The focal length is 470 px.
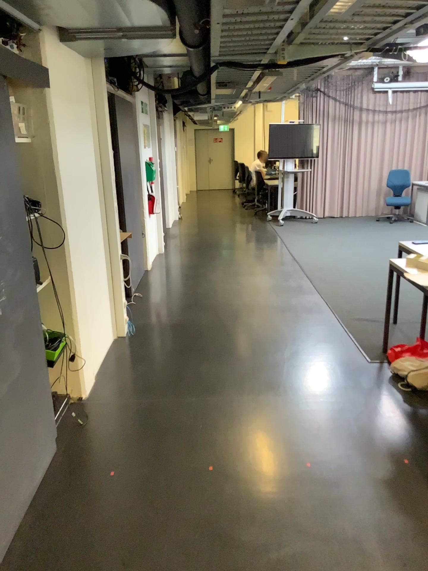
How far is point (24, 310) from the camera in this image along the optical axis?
7.11ft

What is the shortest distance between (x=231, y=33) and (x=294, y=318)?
2.60m

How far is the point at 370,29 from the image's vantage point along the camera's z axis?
257 centimetres

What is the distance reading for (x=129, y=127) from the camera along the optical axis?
4.82 m

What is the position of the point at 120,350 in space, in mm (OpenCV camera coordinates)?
(-740, 566, 3783)

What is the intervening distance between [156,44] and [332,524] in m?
2.64

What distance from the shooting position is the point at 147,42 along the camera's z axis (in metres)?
2.72

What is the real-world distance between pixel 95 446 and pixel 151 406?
49 cm

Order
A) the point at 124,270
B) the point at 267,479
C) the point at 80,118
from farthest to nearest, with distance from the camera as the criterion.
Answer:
1. the point at 124,270
2. the point at 80,118
3. the point at 267,479

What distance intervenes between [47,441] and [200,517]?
89cm

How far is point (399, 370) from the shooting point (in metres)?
2.88

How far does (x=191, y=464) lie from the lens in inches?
95.9

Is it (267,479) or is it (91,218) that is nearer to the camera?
(267,479)

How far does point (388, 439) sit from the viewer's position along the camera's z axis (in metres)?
2.59

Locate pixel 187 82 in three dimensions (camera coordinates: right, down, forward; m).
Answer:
(-0.19, -1.43, 3.44)

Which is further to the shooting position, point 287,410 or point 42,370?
point 287,410

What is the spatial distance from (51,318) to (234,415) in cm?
124

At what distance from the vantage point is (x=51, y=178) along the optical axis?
2650 millimetres

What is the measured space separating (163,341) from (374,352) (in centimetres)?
170

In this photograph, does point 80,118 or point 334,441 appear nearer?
point 334,441

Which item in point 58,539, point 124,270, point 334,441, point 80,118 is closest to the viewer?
point 58,539

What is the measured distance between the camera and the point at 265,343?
3877 mm

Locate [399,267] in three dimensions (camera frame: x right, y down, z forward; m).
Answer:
(1.26, -0.08, 3.20)
